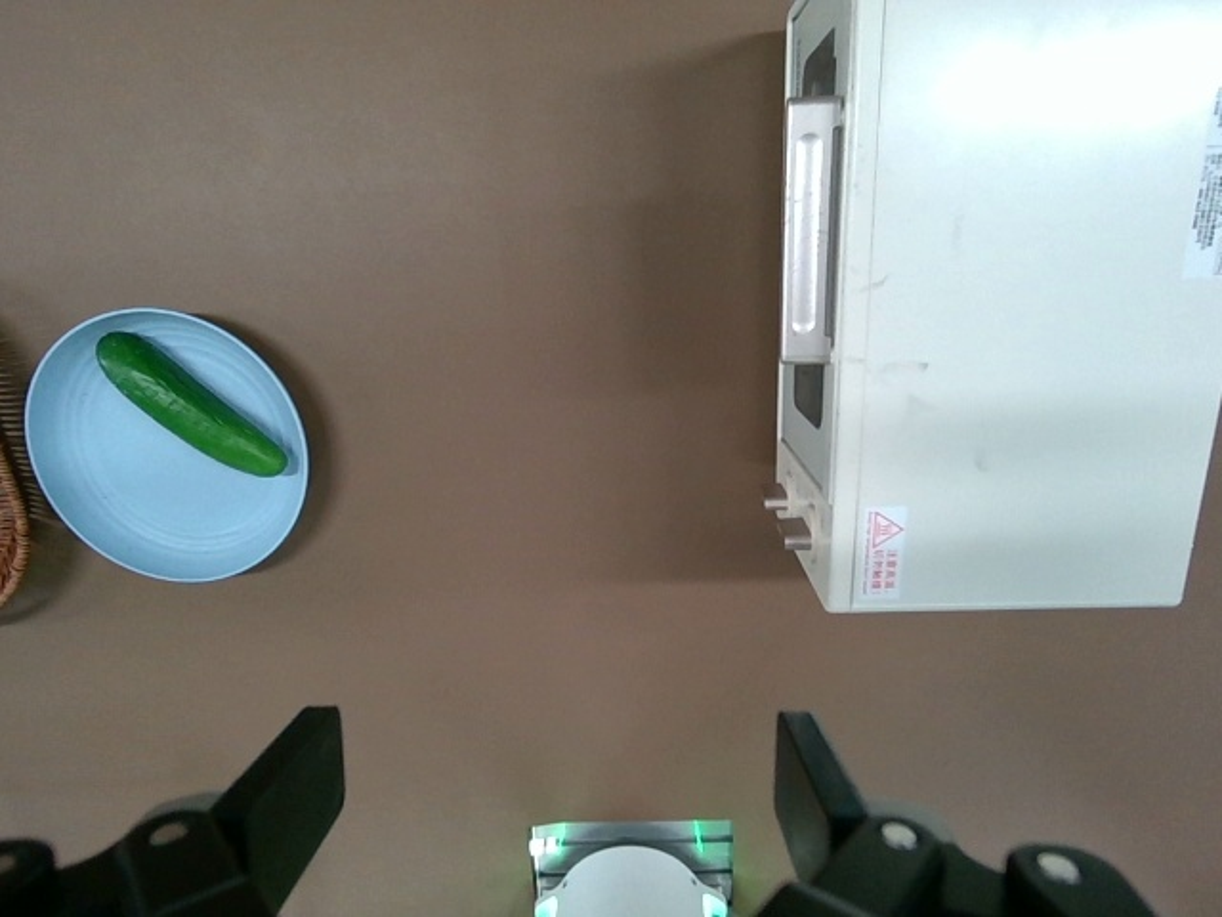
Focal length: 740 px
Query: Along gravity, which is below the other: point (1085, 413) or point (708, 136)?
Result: Point (708, 136)
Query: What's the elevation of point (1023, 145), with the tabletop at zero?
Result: Approximately 20.9 centimetres
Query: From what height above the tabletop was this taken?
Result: Approximately 58.8 centimetres
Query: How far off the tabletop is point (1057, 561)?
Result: Approximately 20.8 centimetres
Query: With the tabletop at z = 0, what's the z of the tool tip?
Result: Approximately 45.3 centimetres
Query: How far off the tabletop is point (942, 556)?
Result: Approximately 20.7 centimetres
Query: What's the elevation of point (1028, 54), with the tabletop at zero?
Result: Approximately 20.9 centimetres
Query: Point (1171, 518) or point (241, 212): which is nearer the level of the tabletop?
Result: Point (241, 212)
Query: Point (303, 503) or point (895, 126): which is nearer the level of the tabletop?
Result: Point (303, 503)
